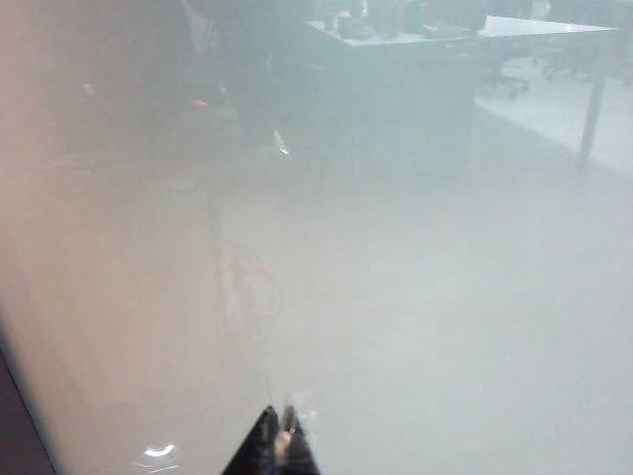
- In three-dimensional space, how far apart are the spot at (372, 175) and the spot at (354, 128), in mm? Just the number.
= 24
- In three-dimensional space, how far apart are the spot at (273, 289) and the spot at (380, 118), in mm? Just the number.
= 105
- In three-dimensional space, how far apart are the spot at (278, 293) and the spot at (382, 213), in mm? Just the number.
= 71
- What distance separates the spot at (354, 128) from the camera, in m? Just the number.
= 0.216
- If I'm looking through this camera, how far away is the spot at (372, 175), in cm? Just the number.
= 22.6
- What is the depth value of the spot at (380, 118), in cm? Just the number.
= 21.4
